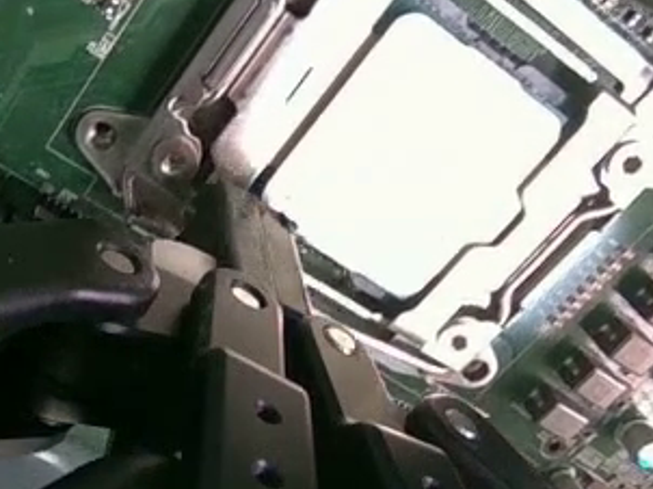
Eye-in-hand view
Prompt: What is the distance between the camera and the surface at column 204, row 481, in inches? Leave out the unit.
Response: 3.0

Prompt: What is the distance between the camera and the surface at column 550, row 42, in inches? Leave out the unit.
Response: 6.3

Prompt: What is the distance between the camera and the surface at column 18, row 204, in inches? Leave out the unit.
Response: 6.2

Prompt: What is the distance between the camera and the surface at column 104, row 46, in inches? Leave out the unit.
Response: 5.8

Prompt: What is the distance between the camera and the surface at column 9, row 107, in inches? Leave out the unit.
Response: 5.8

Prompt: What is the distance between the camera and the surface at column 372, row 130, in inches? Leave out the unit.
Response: 6.1

